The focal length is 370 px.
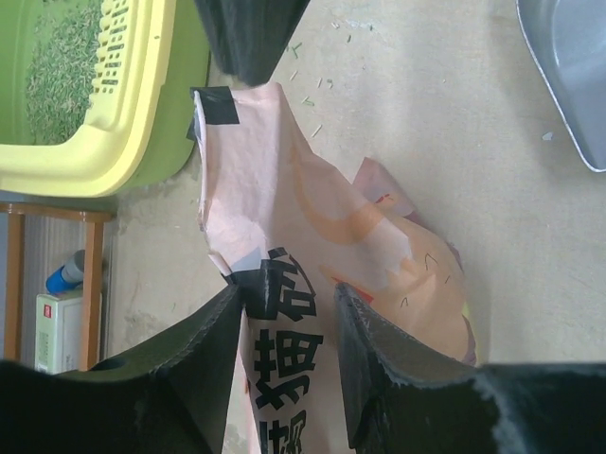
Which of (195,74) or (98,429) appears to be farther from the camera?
(195,74)

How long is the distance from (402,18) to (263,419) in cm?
28.2

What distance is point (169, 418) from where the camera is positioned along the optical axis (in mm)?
68

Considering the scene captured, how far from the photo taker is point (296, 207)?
0.522ft

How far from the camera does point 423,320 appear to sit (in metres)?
0.17

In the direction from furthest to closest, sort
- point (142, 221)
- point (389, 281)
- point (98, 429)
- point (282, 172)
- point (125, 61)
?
1. point (142, 221)
2. point (125, 61)
3. point (389, 281)
4. point (282, 172)
5. point (98, 429)

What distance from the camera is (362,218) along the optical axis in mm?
181

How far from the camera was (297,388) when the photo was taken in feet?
0.44

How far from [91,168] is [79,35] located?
0.816 ft

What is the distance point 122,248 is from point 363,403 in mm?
394

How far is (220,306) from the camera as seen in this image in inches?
4.54

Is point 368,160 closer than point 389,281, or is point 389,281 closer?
point 389,281

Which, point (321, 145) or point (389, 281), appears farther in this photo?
point (321, 145)

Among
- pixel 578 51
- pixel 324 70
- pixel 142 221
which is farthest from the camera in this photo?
pixel 142 221

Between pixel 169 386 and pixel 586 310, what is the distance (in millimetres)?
256

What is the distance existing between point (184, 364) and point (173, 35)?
28.4 centimetres

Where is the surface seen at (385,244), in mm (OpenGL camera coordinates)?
(38, -7, -178)

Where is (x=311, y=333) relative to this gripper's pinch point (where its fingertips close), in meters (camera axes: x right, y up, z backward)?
(0.010, -0.015, 0.008)

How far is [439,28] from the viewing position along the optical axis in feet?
0.86

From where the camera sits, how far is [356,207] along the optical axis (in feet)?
0.60

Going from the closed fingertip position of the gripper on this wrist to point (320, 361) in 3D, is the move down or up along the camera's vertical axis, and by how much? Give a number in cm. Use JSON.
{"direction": "down", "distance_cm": 2.6}

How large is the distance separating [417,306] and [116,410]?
14.6 cm

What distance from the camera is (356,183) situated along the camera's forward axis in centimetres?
28.1

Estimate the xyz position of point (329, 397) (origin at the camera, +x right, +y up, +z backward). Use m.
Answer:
(0.009, -0.066, -0.144)

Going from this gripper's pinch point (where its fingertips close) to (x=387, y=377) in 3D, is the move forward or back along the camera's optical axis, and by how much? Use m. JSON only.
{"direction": "back", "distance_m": 0.085}

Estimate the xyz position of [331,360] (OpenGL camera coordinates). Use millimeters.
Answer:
(10, -52, -145)

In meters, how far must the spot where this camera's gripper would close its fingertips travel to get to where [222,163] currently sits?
0.06
